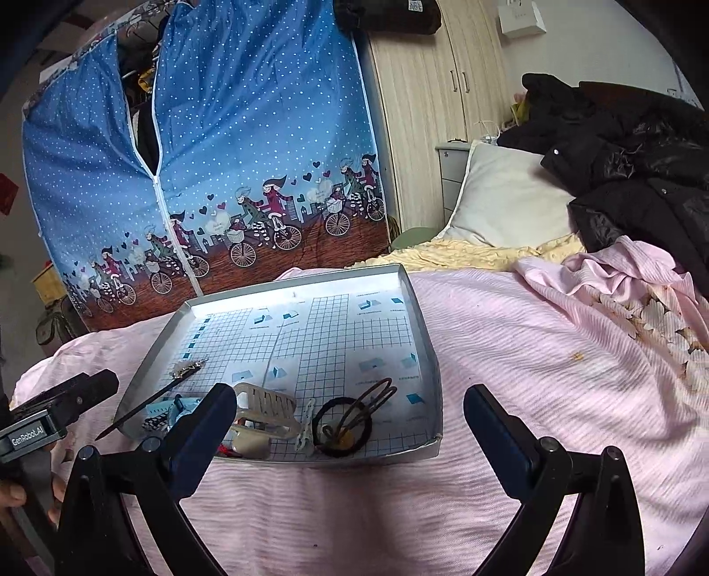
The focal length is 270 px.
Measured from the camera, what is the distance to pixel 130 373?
315mm

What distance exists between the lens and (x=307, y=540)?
14.3cm

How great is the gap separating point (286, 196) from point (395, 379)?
78.5 cm

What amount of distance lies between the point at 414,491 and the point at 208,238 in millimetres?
951

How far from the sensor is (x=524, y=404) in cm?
17.1

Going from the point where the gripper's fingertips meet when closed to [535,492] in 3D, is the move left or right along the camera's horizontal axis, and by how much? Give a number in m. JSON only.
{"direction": "right", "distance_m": 0.045}

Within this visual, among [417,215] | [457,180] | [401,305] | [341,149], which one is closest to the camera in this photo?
[401,305]

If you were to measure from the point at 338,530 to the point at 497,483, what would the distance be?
0.12 meters

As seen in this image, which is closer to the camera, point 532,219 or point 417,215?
point 532,219

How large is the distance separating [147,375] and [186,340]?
3.50 inches

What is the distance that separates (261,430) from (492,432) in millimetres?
182

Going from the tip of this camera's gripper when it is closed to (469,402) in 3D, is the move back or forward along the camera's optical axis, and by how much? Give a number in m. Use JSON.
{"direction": "back", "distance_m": 0.030}

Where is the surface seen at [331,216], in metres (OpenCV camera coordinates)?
(-0.069, -0.333, 0.939)

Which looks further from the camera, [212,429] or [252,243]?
[252,243]

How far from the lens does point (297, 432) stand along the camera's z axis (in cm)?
20.6

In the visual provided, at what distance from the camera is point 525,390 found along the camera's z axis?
0.18 metres

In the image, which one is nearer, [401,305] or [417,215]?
[401,305]

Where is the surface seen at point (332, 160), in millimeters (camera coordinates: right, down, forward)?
(-61, -504, 829)

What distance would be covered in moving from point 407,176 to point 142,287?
115.8 centimetres

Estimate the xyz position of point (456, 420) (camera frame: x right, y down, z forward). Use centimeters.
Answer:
(8.7, 9.2, 19.8)

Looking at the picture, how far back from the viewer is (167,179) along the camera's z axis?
2.295ft

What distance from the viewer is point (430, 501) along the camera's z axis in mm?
147

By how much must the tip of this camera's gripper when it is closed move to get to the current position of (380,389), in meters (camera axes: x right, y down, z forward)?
(0.026, 0.038, 0.112)

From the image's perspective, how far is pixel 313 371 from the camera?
277 millimetres

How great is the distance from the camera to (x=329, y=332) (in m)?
0.32

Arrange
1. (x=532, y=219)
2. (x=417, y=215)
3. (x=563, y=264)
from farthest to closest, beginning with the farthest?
(x=417, y=215) → (x=532, y=219) → (x=563, y=264)

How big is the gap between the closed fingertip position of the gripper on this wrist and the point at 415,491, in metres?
0.11
